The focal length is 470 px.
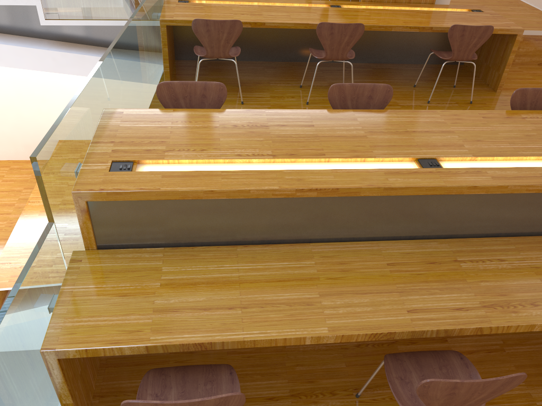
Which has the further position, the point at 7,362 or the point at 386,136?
the point at 386,136

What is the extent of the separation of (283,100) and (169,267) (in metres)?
2.47

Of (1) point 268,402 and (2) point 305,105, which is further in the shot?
(2) point 305,105

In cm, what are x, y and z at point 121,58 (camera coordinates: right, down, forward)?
(-94, -91, 294)

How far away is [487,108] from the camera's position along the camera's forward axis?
4.23m

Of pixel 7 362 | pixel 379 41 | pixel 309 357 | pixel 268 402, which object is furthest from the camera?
pixel 379 41

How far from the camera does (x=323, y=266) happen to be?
2068mm

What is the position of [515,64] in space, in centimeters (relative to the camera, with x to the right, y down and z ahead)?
(272, -154, 521)

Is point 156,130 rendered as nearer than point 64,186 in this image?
No

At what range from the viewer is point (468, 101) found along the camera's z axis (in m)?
4.33

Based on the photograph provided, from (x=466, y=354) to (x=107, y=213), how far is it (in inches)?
76.2

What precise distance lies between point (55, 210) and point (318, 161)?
46.3 inches

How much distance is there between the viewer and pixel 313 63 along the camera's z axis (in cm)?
488

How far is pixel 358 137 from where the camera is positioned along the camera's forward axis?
2384mm

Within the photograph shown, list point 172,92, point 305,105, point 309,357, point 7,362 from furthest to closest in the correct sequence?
point 305,105 → point 172,92 → point 309,357 → point 7,362

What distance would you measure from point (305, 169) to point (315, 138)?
262 mm

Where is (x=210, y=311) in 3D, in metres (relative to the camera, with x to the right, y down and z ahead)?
(-0.24, 0.42, 1.83)

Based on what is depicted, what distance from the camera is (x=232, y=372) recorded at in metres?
1.86

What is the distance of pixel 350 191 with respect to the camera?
2.03m

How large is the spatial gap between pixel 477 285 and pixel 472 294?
7 cm

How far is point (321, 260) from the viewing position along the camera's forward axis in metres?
2.10

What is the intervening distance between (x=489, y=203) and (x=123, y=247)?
1.69 metres

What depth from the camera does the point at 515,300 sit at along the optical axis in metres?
1.98
